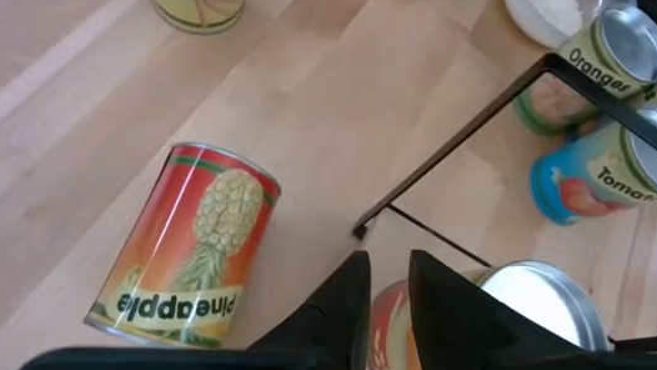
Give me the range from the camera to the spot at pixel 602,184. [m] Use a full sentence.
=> The camera is separated from the spot at pixel 602,184 by 0.286 metres.
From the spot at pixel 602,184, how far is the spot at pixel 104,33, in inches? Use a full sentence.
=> Measured point to point, the spot at pixel 602,184 and the spot at pixel 104,33 are 14.5 inches apart.
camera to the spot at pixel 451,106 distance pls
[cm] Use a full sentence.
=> Measured from the camera, the spot at pixel 451,106 is 35.1 centimetres away.
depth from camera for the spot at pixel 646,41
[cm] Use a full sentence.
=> Along the camera's viewing axis, the spot at pixel 646,41 is 29.8 centimetres out.
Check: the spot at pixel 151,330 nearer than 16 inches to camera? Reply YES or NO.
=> YES.
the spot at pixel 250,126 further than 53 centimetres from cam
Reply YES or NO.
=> NO.
